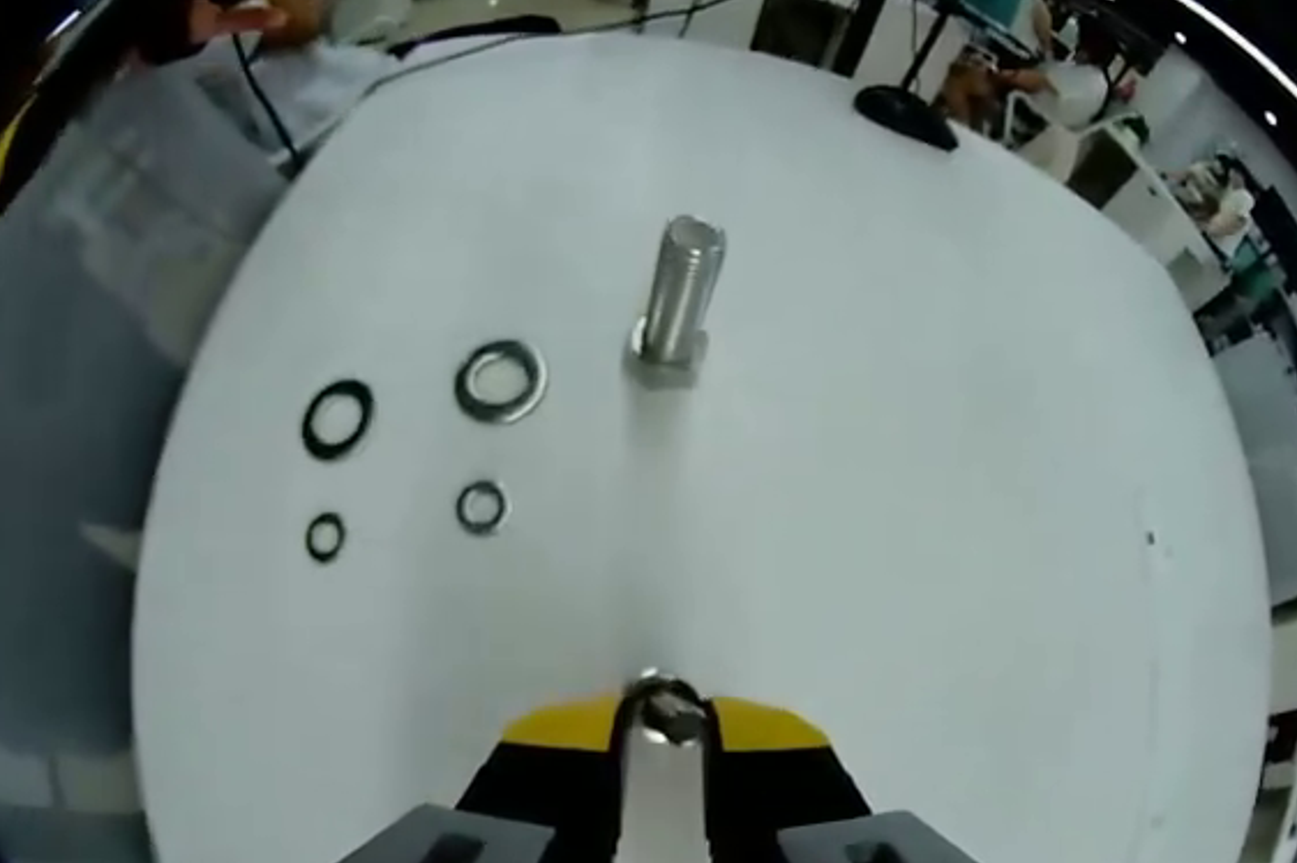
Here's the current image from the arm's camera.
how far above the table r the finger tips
2.0 centimeters

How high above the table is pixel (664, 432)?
0.0 centimeters

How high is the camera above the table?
15.8 centimeters

